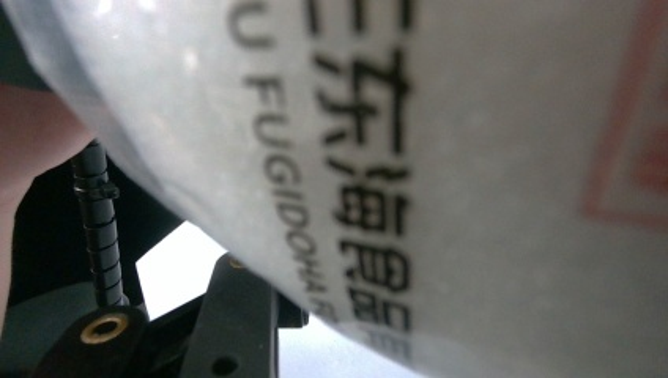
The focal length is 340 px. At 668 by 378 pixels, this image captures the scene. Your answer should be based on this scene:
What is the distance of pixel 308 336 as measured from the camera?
0.738 ft

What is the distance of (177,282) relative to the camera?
0.319m

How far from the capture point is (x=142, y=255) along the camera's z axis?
14.75 inches

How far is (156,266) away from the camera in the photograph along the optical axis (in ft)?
1.141

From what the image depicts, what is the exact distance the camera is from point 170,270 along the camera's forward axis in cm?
33.4
